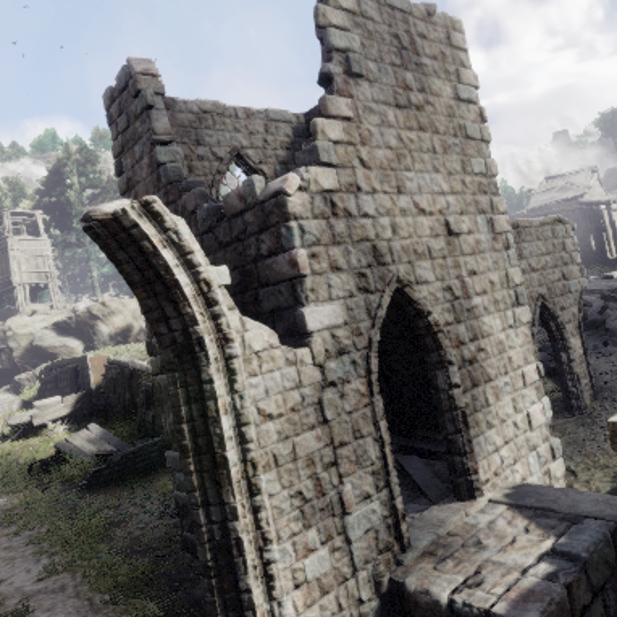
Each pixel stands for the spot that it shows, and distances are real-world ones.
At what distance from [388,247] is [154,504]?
33.8 feet

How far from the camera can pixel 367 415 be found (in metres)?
7.87

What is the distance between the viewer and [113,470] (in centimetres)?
1696

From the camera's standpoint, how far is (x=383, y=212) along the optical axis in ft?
28.4

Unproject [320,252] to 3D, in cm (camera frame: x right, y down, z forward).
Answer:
(20, -86, 772)

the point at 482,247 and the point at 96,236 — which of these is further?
the point at 482,247

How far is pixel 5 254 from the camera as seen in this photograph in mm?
42719

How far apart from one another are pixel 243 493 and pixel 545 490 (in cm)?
559

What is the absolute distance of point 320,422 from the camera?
291 inches

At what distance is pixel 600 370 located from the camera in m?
16.5

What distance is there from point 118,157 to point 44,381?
22839 millimetres

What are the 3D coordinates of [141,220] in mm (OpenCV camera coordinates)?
(-1893, -1032, 6061)

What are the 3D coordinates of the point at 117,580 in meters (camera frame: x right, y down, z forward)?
(-3.67, 5.25, 10.94)

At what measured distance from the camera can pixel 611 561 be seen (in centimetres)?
708

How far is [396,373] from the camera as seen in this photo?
1393 centimetres

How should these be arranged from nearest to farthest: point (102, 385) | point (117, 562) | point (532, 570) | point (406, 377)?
point (532, 570)
point (117, 562)
point (406, 377)
point (102, 385)

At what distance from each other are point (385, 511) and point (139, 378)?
15340 millimetres

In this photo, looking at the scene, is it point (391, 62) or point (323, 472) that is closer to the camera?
point (323, 472)

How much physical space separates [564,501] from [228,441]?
571 cm

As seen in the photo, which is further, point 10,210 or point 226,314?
point 10,210

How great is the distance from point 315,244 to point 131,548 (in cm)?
899

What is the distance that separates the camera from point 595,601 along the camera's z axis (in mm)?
6712

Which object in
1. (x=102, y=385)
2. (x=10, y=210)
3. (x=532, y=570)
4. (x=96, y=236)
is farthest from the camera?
(x=10, y=210)
